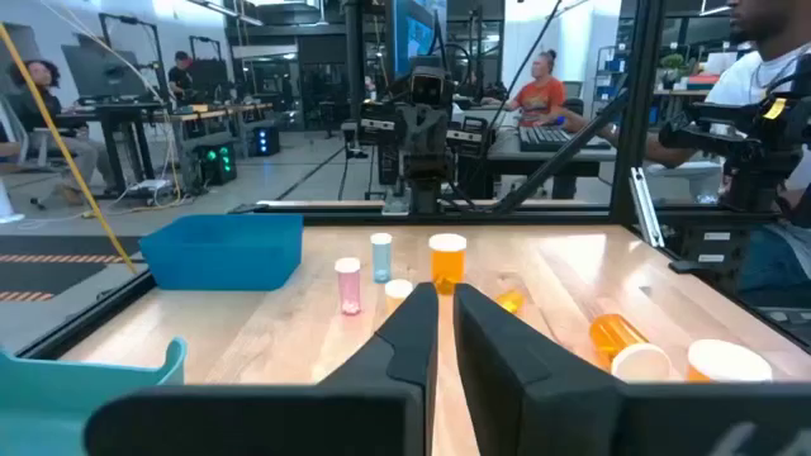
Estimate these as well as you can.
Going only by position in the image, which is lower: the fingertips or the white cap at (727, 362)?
The white cap at (727, 362).
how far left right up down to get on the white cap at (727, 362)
20.3 cm right; 12.0 cm down.
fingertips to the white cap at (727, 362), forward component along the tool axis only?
13.0 cm.
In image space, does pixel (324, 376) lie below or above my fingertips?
Below.
